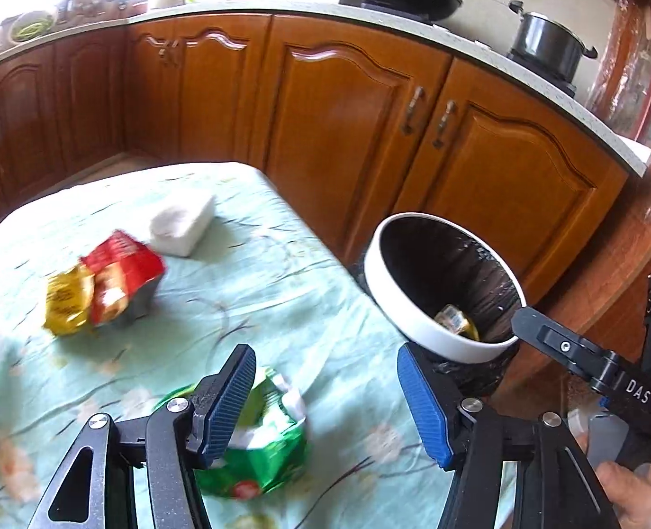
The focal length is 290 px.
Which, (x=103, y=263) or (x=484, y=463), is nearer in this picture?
(x=484, y=463)

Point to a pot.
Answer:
[549,45]

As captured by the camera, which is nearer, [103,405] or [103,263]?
[103,405]

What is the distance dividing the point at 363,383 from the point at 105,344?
0.668 ft

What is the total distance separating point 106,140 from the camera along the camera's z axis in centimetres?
104.7

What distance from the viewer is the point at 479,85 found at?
43.8 centimetres

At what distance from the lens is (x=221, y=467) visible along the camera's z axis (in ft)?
0.397

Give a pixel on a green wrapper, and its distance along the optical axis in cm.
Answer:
(267, 450), 13.4 cm

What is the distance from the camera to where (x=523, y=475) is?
5.4cm

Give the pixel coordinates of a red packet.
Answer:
(122, 274)

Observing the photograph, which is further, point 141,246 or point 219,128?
point 219,128

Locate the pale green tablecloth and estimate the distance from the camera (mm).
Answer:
(262, 274), 265 mm

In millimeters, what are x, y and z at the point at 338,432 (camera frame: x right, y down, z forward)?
(9, 113, 175)

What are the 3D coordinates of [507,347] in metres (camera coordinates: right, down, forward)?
(0.176, 0.079, 0.236)

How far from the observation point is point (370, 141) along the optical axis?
2.049 ft

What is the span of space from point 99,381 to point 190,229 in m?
0.156

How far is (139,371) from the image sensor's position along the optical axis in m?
0.170

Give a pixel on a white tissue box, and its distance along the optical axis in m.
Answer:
(181, 223), 0.249 m

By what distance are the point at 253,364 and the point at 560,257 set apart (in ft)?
2.290

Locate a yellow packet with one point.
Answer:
[65,303]

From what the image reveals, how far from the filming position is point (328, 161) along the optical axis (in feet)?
2.327

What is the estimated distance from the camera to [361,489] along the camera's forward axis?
0.488ft

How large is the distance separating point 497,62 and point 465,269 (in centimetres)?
39.7
